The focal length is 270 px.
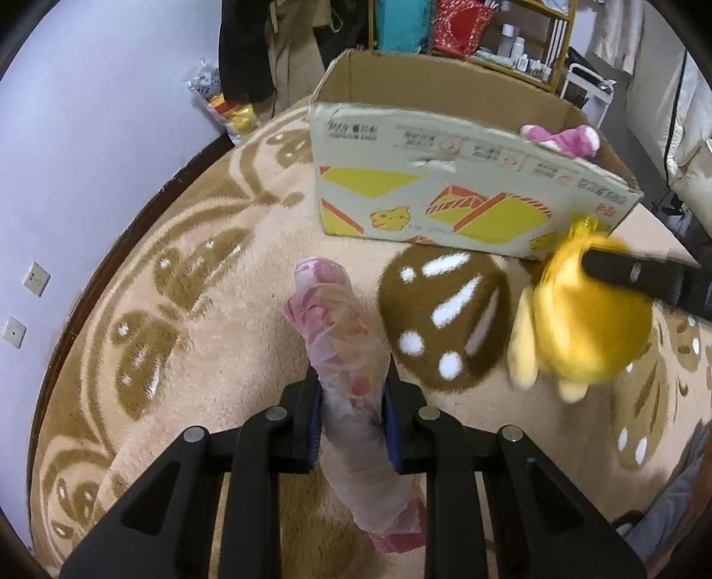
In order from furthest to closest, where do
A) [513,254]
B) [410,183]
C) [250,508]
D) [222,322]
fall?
[513,254]
[222,322]
[410,183]
[250,508]

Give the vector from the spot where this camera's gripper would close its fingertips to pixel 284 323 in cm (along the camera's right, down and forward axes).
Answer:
(-4.6, -1.3, 5.2)

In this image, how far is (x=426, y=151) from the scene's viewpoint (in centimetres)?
12.9

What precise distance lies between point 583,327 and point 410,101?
244 mm

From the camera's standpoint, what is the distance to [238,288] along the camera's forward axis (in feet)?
0.62

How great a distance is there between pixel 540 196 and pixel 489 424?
15.2 cm

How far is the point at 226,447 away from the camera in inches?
2.55

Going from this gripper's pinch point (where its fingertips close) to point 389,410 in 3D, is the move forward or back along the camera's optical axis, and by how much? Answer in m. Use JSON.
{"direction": "back", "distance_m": 0.047}

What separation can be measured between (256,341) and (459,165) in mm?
168

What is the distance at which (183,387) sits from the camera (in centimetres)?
15.6

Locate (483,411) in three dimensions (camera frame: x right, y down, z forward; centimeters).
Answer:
(8.7, 7.9, 15.4)

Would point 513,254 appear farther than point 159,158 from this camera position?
No

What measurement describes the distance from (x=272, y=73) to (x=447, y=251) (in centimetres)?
96.7

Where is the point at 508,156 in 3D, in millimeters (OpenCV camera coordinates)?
(85, -73, 119)

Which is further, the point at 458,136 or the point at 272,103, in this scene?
the point at 272,103

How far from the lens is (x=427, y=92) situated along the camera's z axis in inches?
8.15

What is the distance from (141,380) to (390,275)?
0.22 metres

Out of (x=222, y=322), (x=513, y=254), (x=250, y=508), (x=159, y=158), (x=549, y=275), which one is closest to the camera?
(x=250, y=508)

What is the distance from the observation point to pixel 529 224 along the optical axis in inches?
6.48

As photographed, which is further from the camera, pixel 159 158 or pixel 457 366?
pixel 159 158

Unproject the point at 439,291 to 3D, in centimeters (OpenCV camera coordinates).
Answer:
(6.4, 0.0, 19.4)

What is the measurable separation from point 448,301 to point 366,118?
134 mm

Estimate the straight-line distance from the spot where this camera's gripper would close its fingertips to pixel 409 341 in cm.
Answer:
6.1

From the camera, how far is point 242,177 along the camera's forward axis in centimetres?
27.8

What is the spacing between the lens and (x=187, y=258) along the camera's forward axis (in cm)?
22.5

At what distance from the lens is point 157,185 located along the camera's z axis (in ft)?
2.65

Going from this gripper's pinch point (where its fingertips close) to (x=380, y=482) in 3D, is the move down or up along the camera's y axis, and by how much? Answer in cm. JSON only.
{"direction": "down", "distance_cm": 3.7}
